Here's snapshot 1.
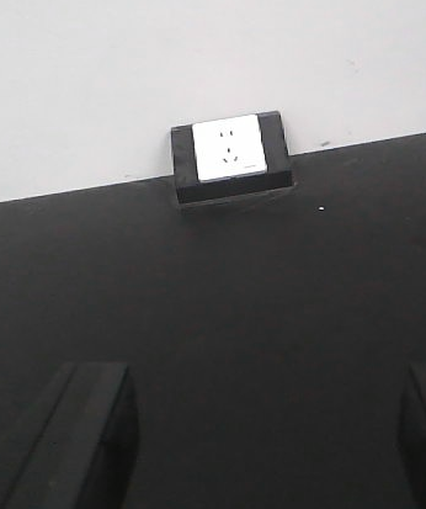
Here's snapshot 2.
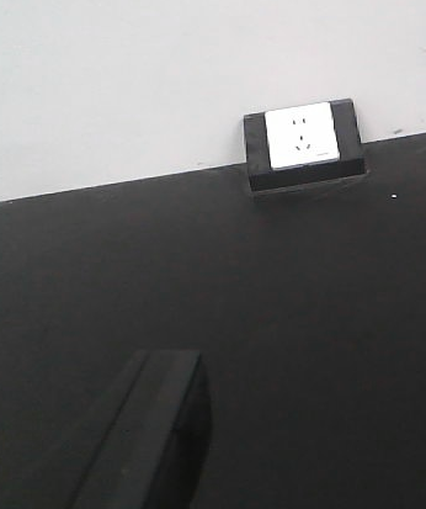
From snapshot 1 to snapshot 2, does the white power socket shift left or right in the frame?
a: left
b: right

b

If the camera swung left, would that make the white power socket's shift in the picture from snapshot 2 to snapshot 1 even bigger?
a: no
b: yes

a

